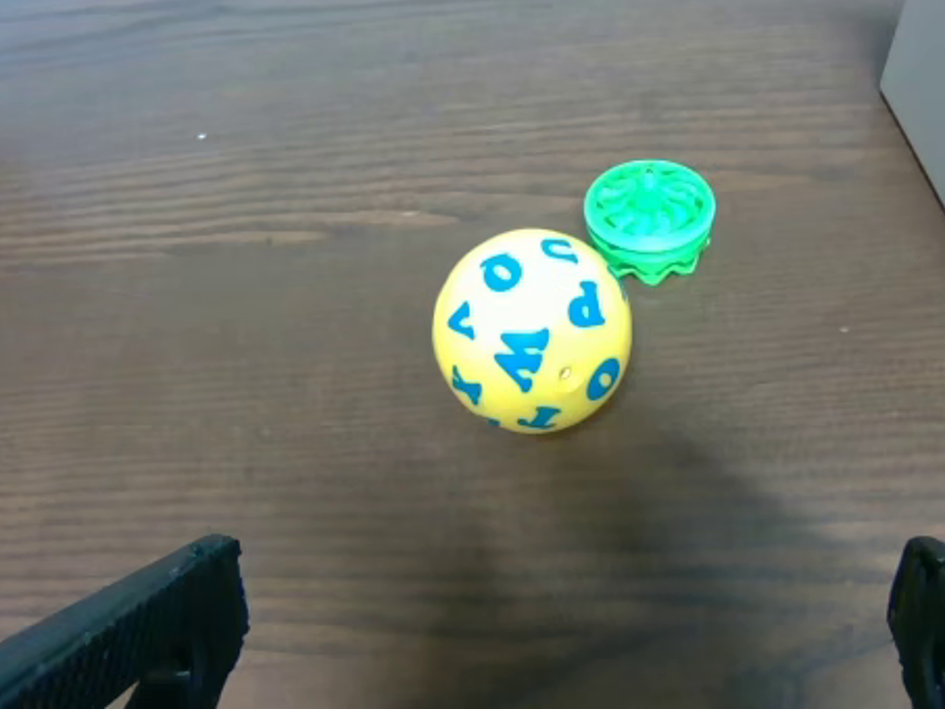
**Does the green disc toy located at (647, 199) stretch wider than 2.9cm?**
Yes

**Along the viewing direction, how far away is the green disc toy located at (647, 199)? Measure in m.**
0.272m

